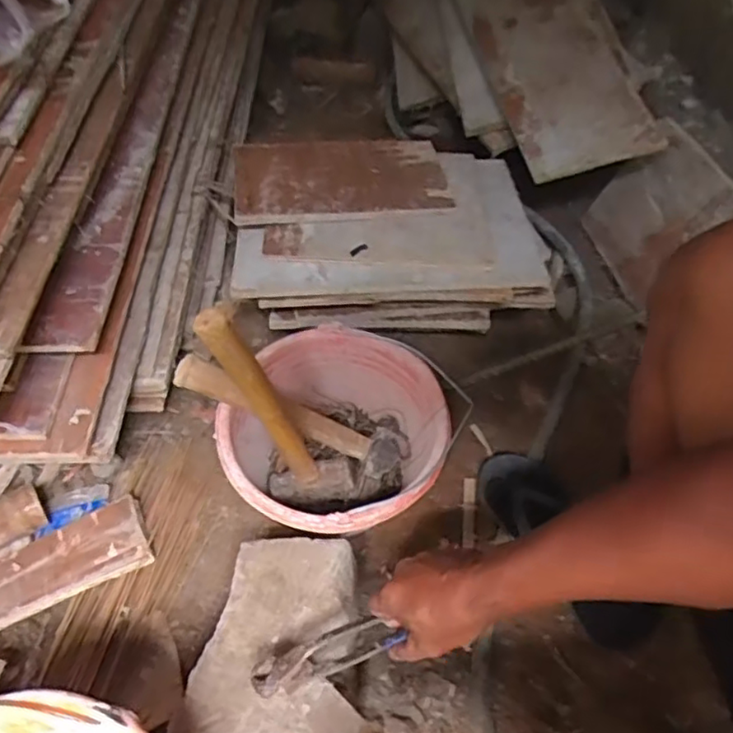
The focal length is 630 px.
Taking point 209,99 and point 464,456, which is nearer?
point 464,456

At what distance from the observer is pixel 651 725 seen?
26.12 inches

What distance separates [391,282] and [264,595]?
0.419 m

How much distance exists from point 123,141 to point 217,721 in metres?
0.799

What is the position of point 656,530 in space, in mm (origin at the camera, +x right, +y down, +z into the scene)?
(175, 99, 382)

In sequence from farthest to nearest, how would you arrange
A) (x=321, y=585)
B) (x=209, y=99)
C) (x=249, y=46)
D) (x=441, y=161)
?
1. (x=249, y=46)
2. (x=209, y=99)
3. (x=441, y=161)
4. (x=321, y=585)

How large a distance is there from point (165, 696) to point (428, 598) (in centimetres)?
36.9

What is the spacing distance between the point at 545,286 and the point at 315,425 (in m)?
0.384

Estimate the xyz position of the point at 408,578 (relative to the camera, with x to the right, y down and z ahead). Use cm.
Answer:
(3.5, 17.5, 52.3)

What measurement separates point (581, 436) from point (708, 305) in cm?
57.5

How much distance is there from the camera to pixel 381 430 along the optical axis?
0.805 m

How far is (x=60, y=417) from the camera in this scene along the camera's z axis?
0.749 meters

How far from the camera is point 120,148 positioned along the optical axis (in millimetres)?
943

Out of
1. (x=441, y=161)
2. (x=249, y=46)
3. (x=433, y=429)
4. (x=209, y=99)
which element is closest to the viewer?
(x=433, y=429)

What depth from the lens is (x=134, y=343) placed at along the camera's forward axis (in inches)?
33.81

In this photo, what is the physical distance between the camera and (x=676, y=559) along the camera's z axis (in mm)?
383

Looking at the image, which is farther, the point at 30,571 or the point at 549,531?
the point at 30,571

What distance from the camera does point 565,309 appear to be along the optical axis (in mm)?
1092

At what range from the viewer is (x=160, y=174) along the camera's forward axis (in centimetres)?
101.6

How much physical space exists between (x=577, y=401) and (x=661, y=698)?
0.423 metres

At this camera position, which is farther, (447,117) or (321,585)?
(447,117)

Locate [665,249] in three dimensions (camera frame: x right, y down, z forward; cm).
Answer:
(46.8, -18.2, 98.9)

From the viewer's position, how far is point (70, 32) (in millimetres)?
866
